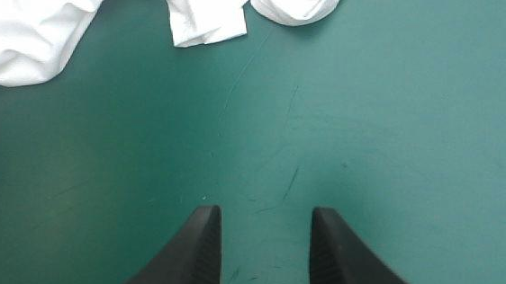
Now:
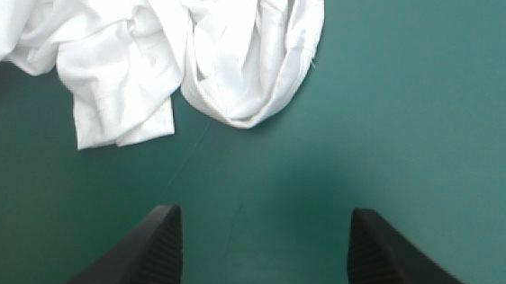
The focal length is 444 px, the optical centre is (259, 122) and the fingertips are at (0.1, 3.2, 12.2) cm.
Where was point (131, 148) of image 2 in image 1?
[214, 46]
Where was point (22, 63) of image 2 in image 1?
out of view
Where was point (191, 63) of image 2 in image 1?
out of view
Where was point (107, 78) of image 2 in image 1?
out of view
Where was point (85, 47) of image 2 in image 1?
out of view
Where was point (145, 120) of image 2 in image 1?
[224, 24]
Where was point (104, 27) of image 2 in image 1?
out of view
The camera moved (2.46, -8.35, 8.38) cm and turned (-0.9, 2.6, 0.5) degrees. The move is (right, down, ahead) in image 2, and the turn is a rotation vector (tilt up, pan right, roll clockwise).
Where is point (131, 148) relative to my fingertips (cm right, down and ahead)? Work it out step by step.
Same point in image 1: (214, 46)
Lens distortion: small
Corrected for the turn = (214, 46) rotated by (0.9, -2.6, -0.5) degrees = (193, 39)
Parallax in y = 39 - 148 = -109 px
Pixels from centre = 39 - 122 = -83 px
Depth = (focal length * move down - pixels from centre * move ahead) / parallax = (444 * (-8.35) - (-83) * 8.38) / (-109) = (-3707.4 - (-695.54)) / (-109) = -3011.86 / (-109) = 27.6 cm
Right of the camera = (x - centre x) * depth / focal length = (131 - 259) * 27.6 / 444 = -8.0 cm
Down from the camera = (y - centre y) * depth / focal length = (148 - 122) * 27.6 / 444 = 1.6 cm
Offset = (right, down, depth) - fingertips = (-8.0, 1.6, 27.6) - (0.1, 3.2, 12.2) = (-8.1, -1.6, 15.4) cm
Between the fingers? no
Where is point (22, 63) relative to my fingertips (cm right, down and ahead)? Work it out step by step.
Same point in image 1: out of view, so can't triangulate
Estimated depth: about 28.0 cm
Right of the camera = (x - centre x) * depth / focal length = (22 - 259) * 28.0 / 444 = -14.9 cm
Down from the camera = (y - centre y) * depth / focal length = (63 - 122) * 28.0 / 444 = -3.7 cm
Offset = (right, down, depth) - fingertips = (-14.9, -3.7, 28.0) - (0.1, 3.2, 12.2) = (-15.0, -6.9, 15.8) cm
Between the fingers? no
